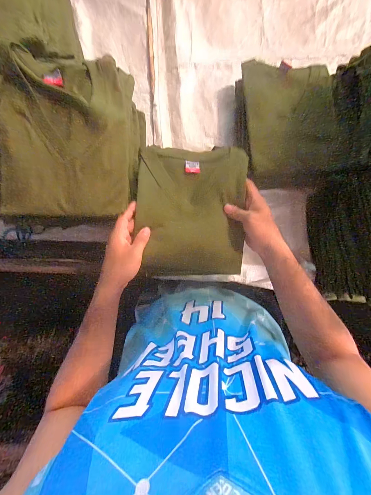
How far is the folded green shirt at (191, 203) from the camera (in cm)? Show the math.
Endpoints: (183, 149), (183, 276)
True size ≈ 26.3 cm
Apparent size = 276 − 149 = 127 px
Focal length ≈ 220 px
Depth = focal length × true size / apparent size = 220 × 26.3 / 127 = 45.6 cm
